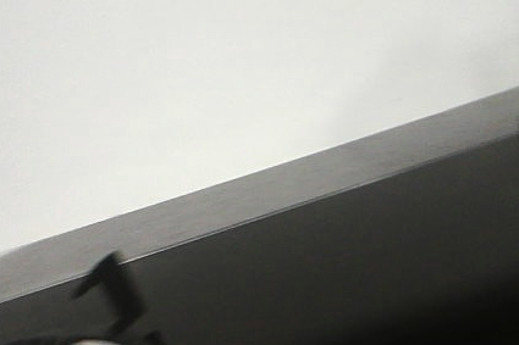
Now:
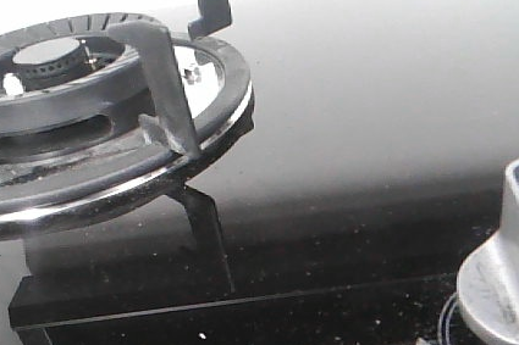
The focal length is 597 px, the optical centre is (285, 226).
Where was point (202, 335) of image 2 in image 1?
out of view
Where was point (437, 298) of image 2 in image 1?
out of view
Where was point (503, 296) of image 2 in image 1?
out of view
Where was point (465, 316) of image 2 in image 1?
out of view
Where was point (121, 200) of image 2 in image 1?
out of view
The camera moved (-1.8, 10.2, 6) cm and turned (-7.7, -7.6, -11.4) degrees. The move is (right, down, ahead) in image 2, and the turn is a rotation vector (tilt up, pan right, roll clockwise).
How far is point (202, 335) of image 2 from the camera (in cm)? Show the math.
Same point in image 1: out of view, so can't triangulate
Depth by eye ≈ 16.8 cm
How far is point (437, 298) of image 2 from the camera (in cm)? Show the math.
Same point in image 1: out of view, so can't triangulate
Depth by eye ≈ 16.6 cm
